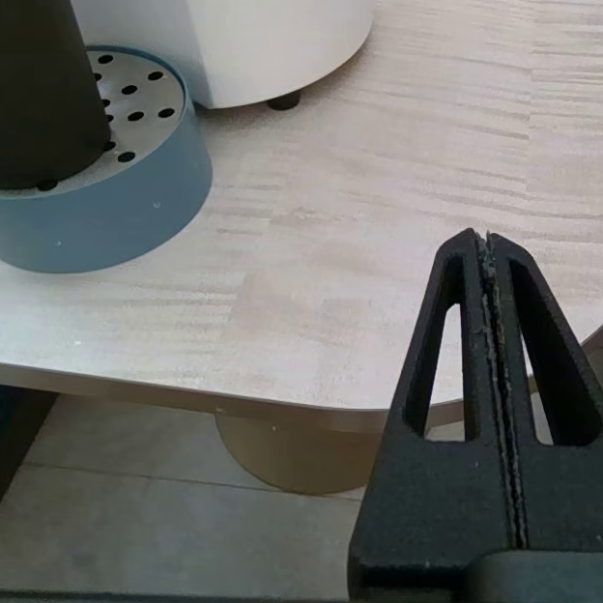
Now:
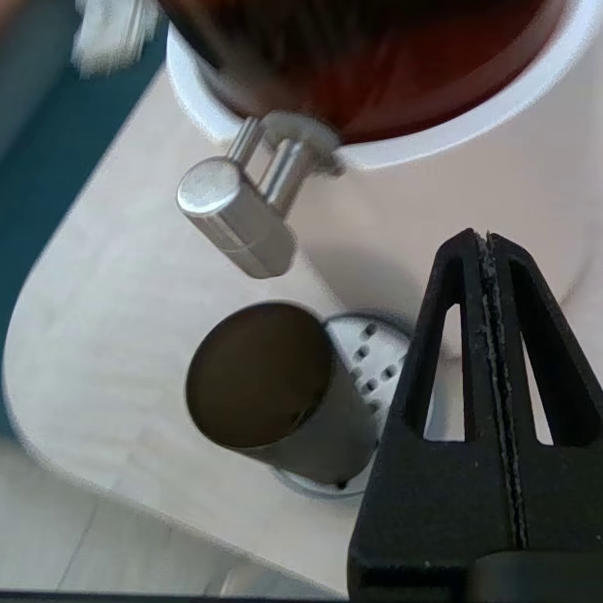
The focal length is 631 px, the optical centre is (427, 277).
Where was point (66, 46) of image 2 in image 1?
out of view
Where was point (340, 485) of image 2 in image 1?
[45, 190]
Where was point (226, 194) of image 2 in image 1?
out of view
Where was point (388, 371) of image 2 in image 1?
[127, 88]
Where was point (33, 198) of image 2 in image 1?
out of view
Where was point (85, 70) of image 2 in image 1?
out of view
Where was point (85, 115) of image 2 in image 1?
out of view
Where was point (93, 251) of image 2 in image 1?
out of view
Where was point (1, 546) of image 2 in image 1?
out of view
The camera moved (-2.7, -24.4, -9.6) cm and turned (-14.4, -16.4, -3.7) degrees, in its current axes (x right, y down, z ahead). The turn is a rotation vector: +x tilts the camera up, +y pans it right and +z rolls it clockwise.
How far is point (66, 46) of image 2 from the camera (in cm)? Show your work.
Match in image 1: out of view, so can't triangulate
Depth by eye ≈ 118.5 cm
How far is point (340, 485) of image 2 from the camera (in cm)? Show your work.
Match in image 1: (45, 190)
Lens distortion: small
Without the rotation = (45, 190) rotated by (14.4, 16.4, 3.7) degrees = (255, 21)
Disparity in y = 21 - 485 = -464 px
Pixels from centre = 21 - 277 = -256 px
Depth = (focal length · move down - pixels from centre · move ahead) / disparity = (631 · (-24.4) - (-256) · (-9.6)) / (-464) = (-15396.4 - 2457.6) / (-464) = -17854 / (-464) = 38.5 cm
